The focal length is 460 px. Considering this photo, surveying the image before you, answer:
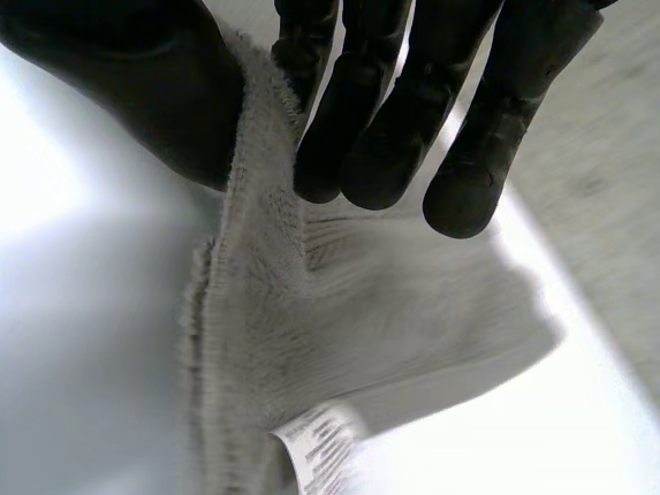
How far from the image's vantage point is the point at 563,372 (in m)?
0.418

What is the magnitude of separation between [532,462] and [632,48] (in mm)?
424

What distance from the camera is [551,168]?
53.5 cm

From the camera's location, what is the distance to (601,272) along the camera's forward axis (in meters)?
0.509

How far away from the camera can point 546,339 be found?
0.425 m

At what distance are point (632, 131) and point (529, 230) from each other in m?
0.144

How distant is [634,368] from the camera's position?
1.625ft

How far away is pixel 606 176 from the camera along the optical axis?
500 millimetres

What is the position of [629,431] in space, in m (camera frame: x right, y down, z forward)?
(0.280, 0.172, 0.433)

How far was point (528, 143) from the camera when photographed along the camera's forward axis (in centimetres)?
54.9

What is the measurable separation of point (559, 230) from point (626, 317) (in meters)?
0.114

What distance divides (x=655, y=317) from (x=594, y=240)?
0.319 ft

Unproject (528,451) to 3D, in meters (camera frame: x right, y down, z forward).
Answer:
(0.149, 0.154, 0.346)

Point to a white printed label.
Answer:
(319, 451)

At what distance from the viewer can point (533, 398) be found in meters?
0.377
